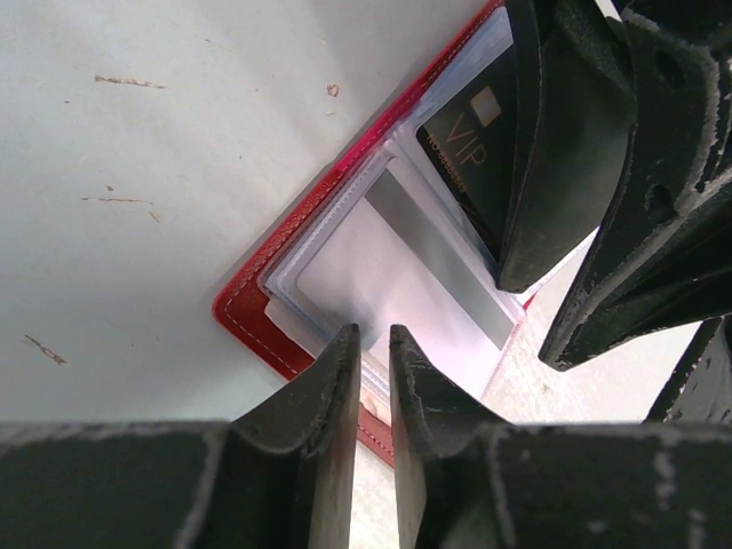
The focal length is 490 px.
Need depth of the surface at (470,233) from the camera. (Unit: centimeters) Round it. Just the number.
18
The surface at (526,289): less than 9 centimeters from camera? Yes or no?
No
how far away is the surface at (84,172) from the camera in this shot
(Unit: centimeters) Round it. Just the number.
12
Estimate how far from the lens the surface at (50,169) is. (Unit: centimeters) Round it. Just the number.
11
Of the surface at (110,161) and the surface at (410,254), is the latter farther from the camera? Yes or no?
Yes
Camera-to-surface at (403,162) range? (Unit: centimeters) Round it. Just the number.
16
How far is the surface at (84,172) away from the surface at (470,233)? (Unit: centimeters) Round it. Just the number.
12
